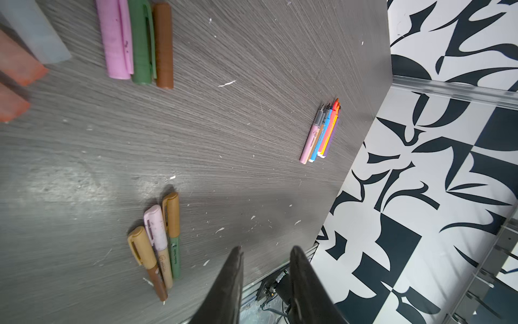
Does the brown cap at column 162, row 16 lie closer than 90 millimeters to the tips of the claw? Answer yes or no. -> No.
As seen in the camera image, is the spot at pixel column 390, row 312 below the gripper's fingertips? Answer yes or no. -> Yes.
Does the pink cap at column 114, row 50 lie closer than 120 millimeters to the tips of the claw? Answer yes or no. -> No.
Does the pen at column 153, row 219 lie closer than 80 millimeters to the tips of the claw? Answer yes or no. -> No.
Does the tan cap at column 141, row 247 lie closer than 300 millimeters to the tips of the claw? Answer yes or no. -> Yes.
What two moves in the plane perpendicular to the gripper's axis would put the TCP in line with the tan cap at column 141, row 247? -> Left by 133 millimeters / down by 84 millimeters.
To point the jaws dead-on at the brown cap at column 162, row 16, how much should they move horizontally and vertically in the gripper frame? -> Left by 76 millimeters / up by 114 millimeters.
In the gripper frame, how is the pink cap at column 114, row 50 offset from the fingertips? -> Left by 104 millimeters / up by 93 millimeters / forward by 80 millimeters.
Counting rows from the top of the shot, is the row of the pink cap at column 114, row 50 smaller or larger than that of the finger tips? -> Smaller.
